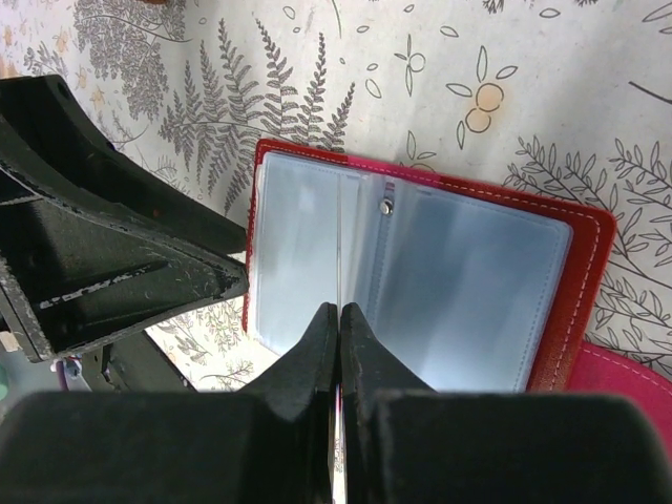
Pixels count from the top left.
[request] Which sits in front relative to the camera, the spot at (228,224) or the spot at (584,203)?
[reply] the spot at (584,203)
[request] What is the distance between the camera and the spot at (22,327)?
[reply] 172 millimetres
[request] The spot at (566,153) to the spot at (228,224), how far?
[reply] 160 millimetres
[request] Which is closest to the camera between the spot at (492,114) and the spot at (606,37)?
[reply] the spot at (606,37)
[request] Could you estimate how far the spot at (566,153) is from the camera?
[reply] 137 millimetres
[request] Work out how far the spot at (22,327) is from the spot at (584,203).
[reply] 202 millimetres
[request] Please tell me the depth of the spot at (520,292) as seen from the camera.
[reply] 142 millimetres
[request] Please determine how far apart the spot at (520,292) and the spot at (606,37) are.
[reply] 77 millimetres
